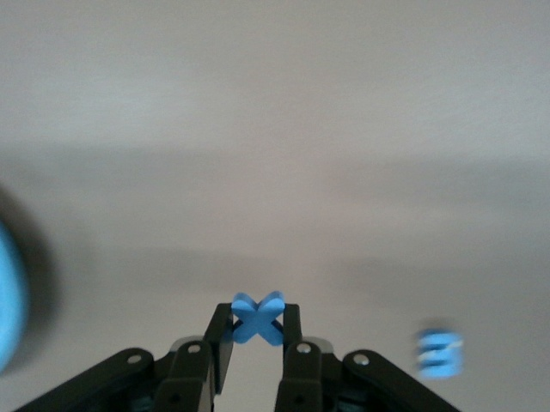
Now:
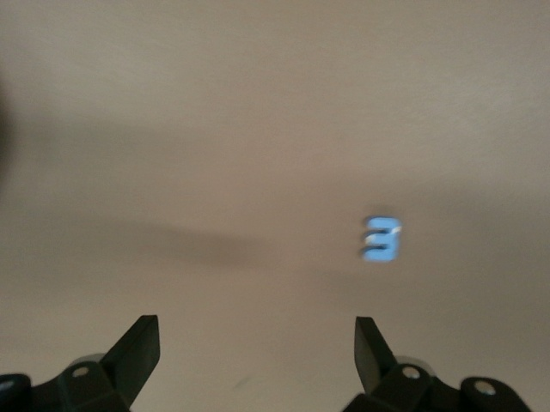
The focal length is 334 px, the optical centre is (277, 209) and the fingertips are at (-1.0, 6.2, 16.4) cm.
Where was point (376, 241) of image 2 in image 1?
[434, 358]
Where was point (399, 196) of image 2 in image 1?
[454, 308]
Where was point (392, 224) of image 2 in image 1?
[451, 339]
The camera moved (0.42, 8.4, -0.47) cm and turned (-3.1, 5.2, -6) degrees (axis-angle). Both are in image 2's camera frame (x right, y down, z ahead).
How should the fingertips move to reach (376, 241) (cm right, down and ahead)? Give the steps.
Same point in image 1: (434, 358)
Lens distortion: small
Corrected for the turn = (434, 358) rotated by (3.1, -5.2, 6) degrees = (381, 345)
Disparity in y = 345 − 241 = 104 px
Pixels from centre = 345 − 209 = 136 px
Depth = (focal length × move down − pixels from centre × move ahead) / disparity = (334 × 8.4 − 136 × (-0.47)) / 104 = (2805.6 − (-63.92)) / 104 = 2869.52 / 104 = 27.6 cm
Right of the camera = (x − centre x) × depth / focal length = (376 − 277) × 27.6 / 334 = 8.2 cm
Down from the camera = (y − centre y) × depth / focal length = (241 − 209) × 27.6 / 334 = 2.6 cm
Offset = (right, down, depth) − fingertips = (8.2, 2.6, 27.6) − (-1.0, 6.2, 16.4) = (9.2, -3.6, 11.2) cm
Between the fingers? no
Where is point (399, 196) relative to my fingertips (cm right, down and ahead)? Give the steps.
Same point in image 1: (454, 308)
Lens distortion: small
Corrected for the turn = (454, 308) rotated by (3.1, -5.2, 6) degrees = (405, 300)
Disparity in y = 300 − 196 = 104 px
Pixels from centre = 300 − 209 = 91 px
Depth = (focal length × move down − pixels from centre × move ahead) / disparity = (334 × 8.4 − 91 × (-0.47)) / 104 = (2805.6 − (-42.77)) / 104 = 2848.37 / 104 = 27.4 cm
Right of the camera = (x − centre x) × depth / focal length = (399 − 277) × 27.4 / 334 = 10.0 cm
Down from the camera = (y − centre y) × depth / focal length = (196 − 209) × 27.4 / 334 = -1.1 cm
Offset = (right, down, depth) − fingertips = (10.0, -1.1, 27.4) − (-1.0, 6.2, 16.4) = (11.0, -7.3, 11.0) cm
Between the fingers? no
